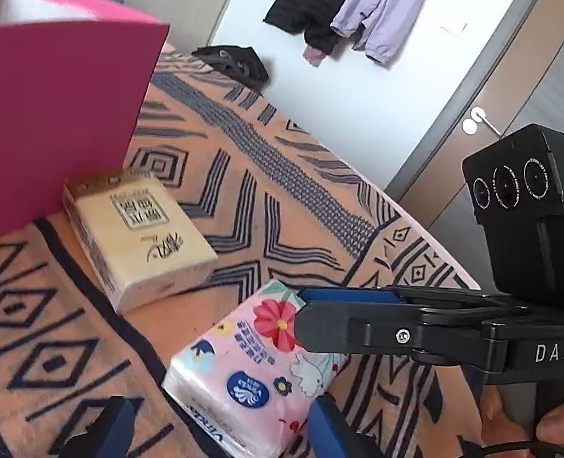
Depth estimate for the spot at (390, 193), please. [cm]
Around 148.9 centimeters
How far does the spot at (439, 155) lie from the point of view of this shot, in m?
Around 1.326 meters
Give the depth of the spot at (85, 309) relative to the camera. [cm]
Around 13.7 centimeters
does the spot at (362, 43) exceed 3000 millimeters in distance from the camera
No
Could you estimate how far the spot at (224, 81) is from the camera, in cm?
Around 46.8 centimeters
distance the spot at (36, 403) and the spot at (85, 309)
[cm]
Around 5.0 centimeters
